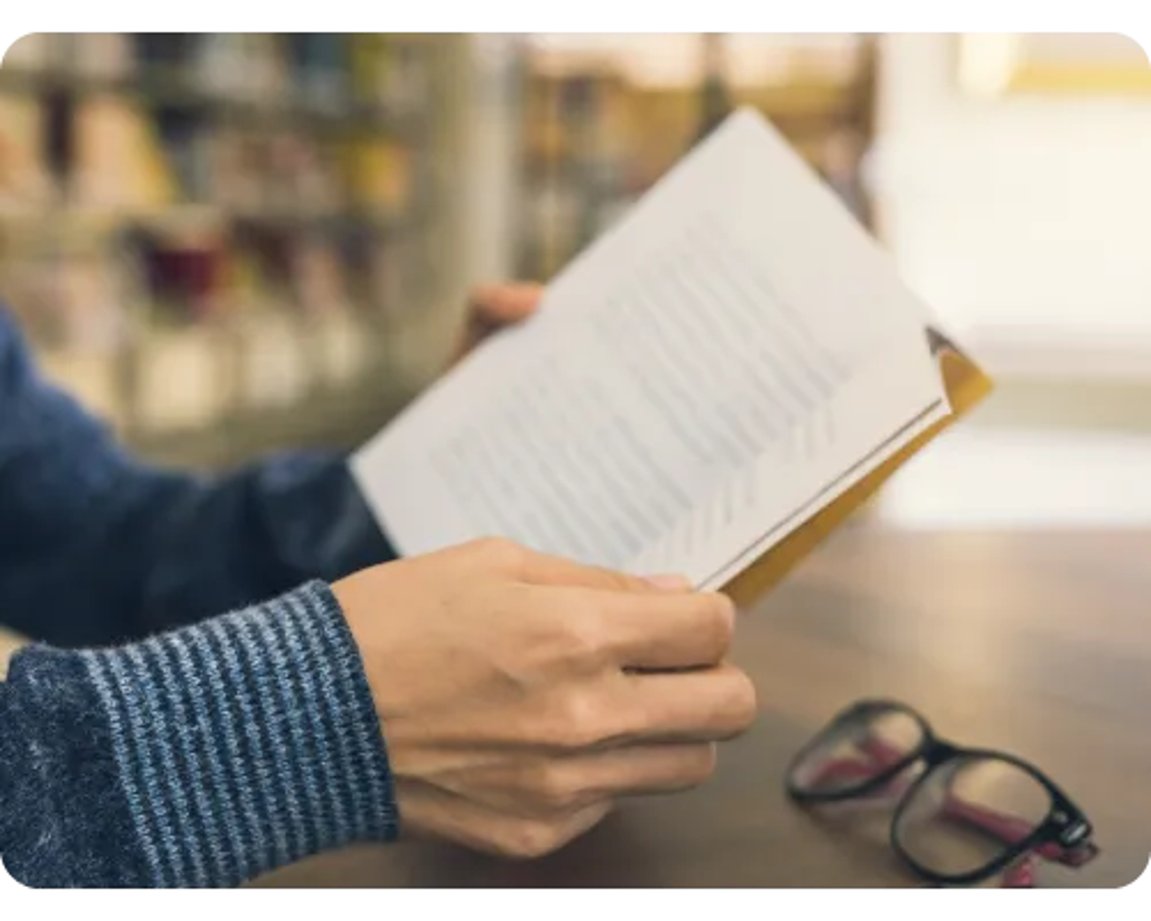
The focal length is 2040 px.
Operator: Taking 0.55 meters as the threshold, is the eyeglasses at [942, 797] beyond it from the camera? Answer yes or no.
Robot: Yes
